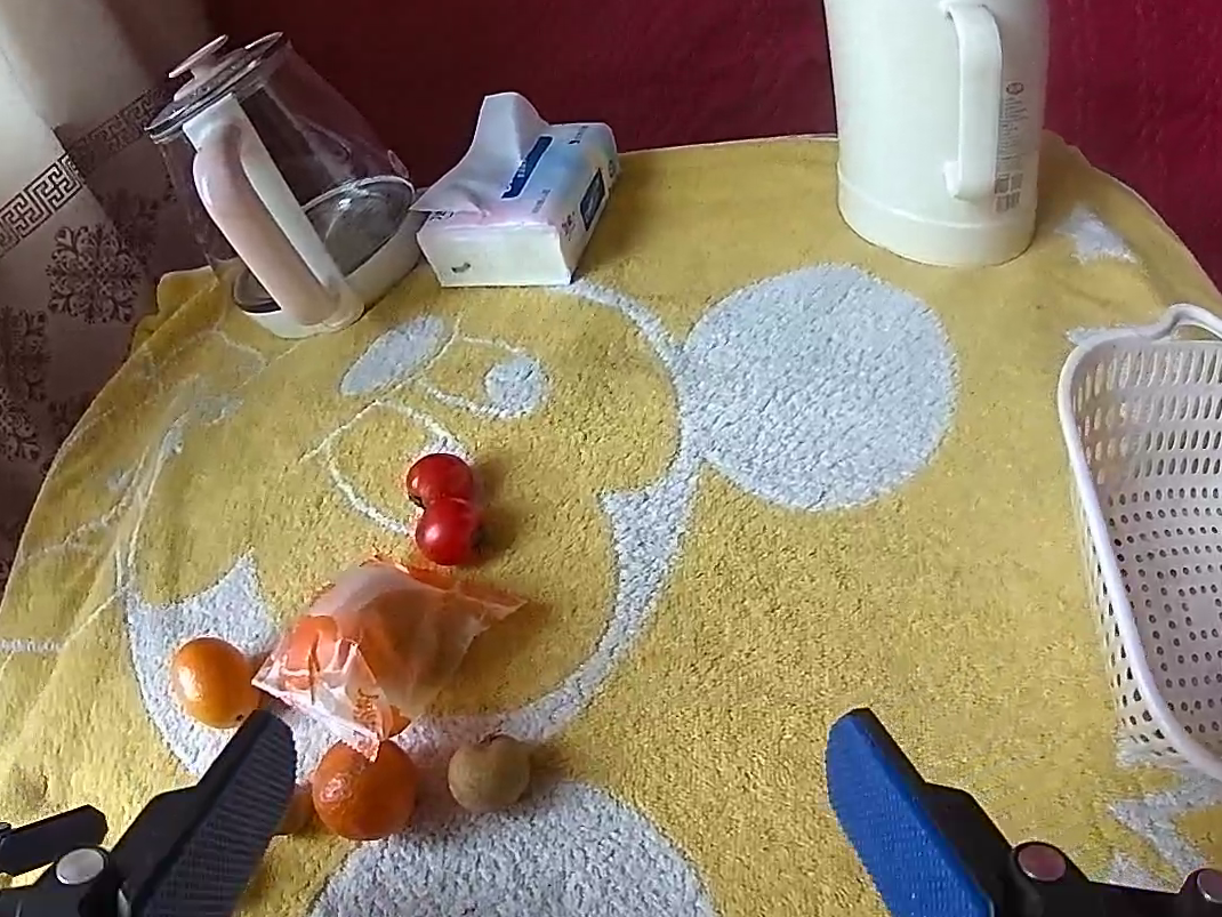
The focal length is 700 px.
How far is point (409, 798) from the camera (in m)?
0.226
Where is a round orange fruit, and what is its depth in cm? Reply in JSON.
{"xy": [362, 796], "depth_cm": 21.8}
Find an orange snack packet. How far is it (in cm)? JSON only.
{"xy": [387, 632], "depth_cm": 23.9}
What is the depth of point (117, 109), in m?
0.646
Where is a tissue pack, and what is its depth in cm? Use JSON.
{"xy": [514, 214], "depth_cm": 37.0}
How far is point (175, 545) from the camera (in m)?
0.363
